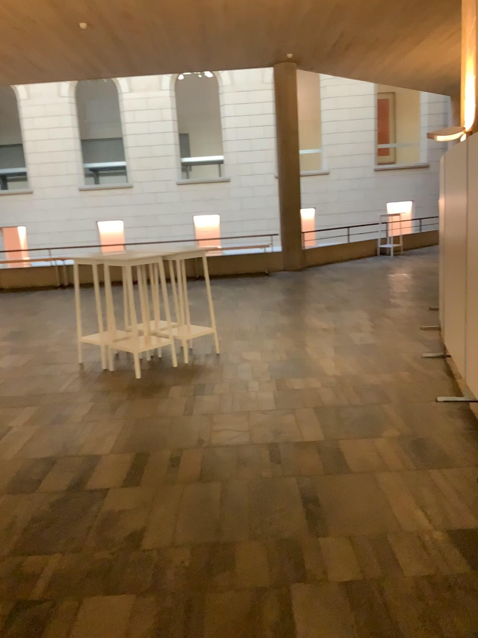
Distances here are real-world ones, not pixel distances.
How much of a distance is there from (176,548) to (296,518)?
606mm

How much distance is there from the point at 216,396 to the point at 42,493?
1731mm

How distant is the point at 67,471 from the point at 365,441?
190 cm

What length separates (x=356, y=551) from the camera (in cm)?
237

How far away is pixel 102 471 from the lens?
3260 mm

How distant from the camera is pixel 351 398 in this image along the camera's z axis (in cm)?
421

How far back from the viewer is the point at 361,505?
272 cm

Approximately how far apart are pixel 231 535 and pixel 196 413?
1609 mm

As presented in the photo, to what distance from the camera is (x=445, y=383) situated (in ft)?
14.2

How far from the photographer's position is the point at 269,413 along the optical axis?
13.2 feet

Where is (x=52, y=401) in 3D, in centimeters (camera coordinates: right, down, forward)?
(-159, 76, 455)

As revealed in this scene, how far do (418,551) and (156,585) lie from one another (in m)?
1.15

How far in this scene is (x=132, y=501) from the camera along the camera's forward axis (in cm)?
290

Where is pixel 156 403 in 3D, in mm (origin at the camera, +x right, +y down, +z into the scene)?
(-665, 752, 4359)

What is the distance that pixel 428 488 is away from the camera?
2.85m

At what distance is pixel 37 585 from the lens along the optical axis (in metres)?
2.28

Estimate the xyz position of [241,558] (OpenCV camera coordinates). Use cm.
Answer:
(2, 110, 238)
